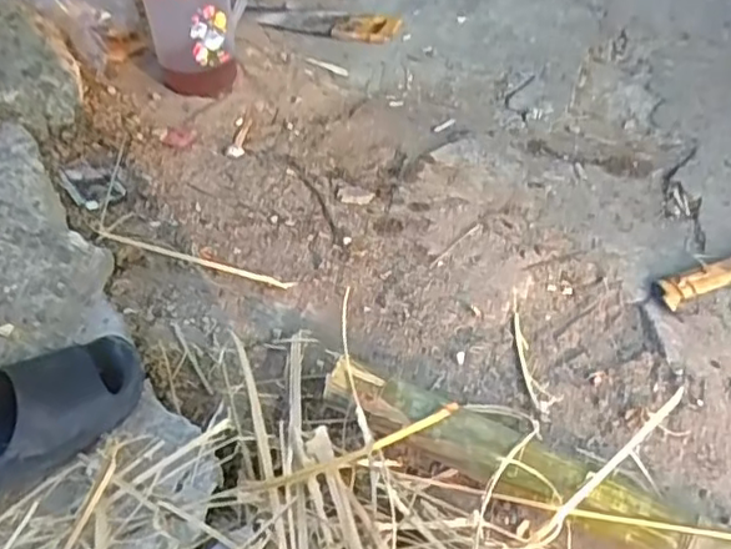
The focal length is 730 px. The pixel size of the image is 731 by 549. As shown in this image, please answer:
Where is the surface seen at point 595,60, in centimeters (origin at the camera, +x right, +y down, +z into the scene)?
(51.6, -48.0, 159.9)

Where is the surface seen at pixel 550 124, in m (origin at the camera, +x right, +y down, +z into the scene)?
(0.371, -0.301, 1.434)

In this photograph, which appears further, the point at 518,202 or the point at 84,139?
the point at 84,139

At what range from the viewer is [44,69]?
136.5cm

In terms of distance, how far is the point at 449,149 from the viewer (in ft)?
4.407

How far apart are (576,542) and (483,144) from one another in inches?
30.95

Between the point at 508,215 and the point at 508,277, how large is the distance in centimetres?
16.1

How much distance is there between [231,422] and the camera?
34.17 inches

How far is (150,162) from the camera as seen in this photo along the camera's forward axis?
1.337m

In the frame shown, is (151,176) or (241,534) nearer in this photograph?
(241,534)

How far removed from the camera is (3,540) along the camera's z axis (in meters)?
0.780

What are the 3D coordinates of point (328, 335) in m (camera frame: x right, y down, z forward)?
(-0.052, 0.088, 1.070)

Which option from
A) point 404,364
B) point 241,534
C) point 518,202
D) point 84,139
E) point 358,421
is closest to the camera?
point 241,534

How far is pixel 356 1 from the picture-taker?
2.110 metres

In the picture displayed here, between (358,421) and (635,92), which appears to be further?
(635,92)

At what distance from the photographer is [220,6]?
141.7cm

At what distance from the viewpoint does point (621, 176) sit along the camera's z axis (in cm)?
126.7

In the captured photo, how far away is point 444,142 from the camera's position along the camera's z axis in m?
1.370

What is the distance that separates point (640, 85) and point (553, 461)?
3.207 feet

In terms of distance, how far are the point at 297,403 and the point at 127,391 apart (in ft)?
0.646

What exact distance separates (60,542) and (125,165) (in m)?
0.736

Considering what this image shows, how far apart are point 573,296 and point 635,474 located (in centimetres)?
30.9

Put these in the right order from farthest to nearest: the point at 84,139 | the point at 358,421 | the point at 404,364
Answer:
the point at 84,139 > the point at 404,364 > the point at 358,421
